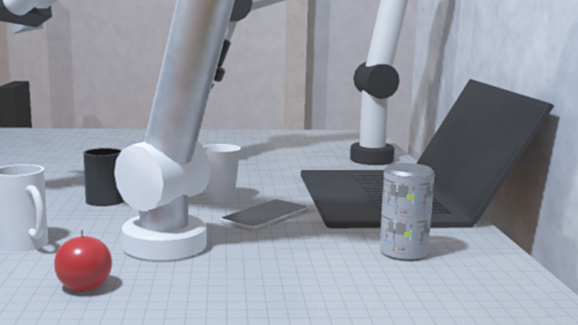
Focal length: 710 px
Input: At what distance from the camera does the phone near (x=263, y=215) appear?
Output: 1122 millimetres
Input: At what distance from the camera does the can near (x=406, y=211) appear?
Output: 945 millimetres
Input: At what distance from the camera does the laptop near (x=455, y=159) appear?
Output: 1282 millimetres
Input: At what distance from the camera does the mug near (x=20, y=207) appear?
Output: 939 millimetres
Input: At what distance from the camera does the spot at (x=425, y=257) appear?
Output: 980 millimetres
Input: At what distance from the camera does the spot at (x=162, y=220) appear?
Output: 942 millimetres
